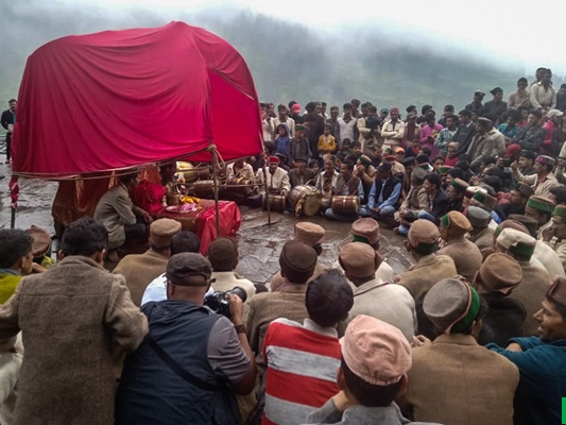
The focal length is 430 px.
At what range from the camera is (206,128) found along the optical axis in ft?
18.4

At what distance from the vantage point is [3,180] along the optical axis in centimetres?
1051

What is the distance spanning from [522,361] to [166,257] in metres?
2.63

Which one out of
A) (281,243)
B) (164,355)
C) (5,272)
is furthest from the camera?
(281,243)

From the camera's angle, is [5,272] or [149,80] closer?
[5,272]

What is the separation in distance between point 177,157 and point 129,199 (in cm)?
100

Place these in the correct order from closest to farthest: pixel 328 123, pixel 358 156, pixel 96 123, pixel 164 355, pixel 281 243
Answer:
1. pixel 164 355
2. pixel 96 123
3. pixel 281 243
4. pixel 358 156
5. pixel 328 123

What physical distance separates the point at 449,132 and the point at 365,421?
31.7 feet

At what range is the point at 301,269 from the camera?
2.62 m

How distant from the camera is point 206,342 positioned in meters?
1.95

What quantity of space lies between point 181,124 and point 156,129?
1.07 ft

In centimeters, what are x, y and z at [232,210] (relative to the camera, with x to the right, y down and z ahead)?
(-84, -3, 710)

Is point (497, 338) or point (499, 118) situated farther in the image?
point (499, 118)

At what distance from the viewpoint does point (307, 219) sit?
8407 mm

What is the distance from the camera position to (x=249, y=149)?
313 inches

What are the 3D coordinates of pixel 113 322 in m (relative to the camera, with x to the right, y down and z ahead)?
(-0.74, 0.48, 1.86)

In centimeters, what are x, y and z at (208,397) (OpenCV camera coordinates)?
(-33, 83, 194)

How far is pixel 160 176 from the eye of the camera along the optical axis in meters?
7.20

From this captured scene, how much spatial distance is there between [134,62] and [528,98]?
31.5 feet

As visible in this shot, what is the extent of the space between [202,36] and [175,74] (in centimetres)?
109

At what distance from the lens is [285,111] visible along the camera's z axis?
1185 cm

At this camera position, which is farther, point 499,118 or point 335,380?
point 499,118

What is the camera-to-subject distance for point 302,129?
10752mm
